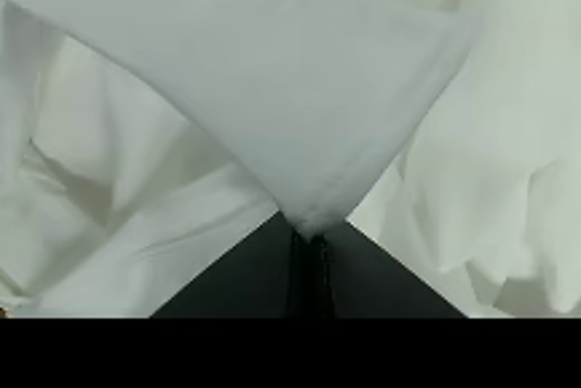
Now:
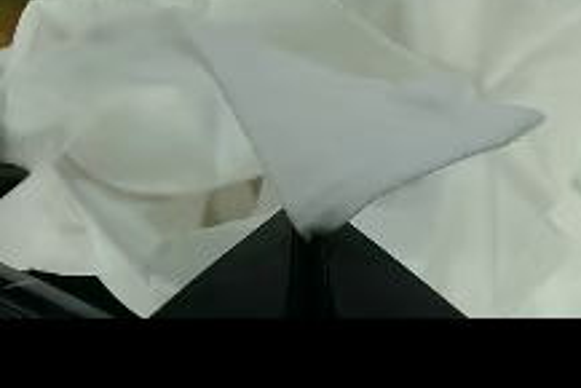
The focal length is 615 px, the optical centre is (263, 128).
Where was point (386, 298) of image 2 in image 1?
on the gripper
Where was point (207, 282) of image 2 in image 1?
on the gripper
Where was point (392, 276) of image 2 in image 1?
on the gripper
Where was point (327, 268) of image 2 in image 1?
on the gripper
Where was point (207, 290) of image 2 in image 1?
on the gripper
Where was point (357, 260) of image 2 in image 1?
on the gripper
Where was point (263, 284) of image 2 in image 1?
on the gripper
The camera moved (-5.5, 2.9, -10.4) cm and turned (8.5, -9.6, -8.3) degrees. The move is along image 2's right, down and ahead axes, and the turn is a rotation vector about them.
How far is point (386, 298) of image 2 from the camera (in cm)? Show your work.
Match in image 1: it moves with the camera, so can't triangulate
Depth ≈ 11.0 cm
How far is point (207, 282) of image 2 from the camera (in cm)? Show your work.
Match in image 1: it moves with the camera, so can't triangulate
Depth ≈ 11.6 cm
